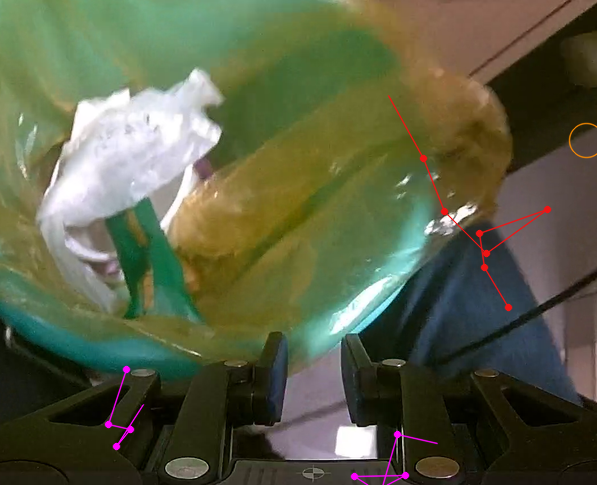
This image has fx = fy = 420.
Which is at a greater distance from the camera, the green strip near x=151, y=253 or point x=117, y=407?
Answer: The green strip near x=151, y=253.
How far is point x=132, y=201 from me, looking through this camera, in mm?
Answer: 261 mm.
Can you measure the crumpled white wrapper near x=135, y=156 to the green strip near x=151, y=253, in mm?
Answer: 65 mm.
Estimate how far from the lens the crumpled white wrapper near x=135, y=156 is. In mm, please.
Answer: 258 mm.
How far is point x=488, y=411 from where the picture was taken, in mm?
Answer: 74 mm.
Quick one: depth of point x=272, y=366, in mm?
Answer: 106 mm.
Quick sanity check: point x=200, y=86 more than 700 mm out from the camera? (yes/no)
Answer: No.
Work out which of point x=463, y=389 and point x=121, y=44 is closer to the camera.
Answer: Point x=463, y=389.
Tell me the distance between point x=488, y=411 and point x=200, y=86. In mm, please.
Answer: 287 mm.
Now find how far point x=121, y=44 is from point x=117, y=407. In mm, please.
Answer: 282 mm.
